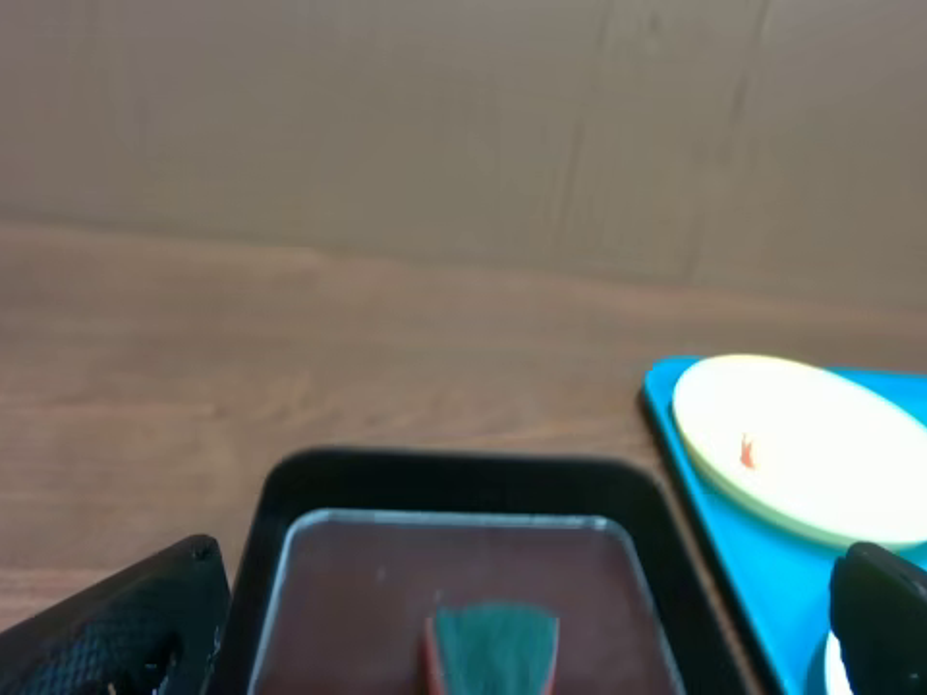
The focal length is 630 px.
Question: Left or right: which lateral move takes the gripper toward the sponge @ (493, 639)?
a. right
b. left
Answer: b

Question: If the gripper wants to steer clear of the dark tray @ (394, 531), which way should it move laterally?
a. left
b. right
Answer: b

Question: Which direction in the image, down or up, should the sponge @ (493, 639) be moved toward the dark tray @ (394, 531)?
a. up
b. down
Answer: a

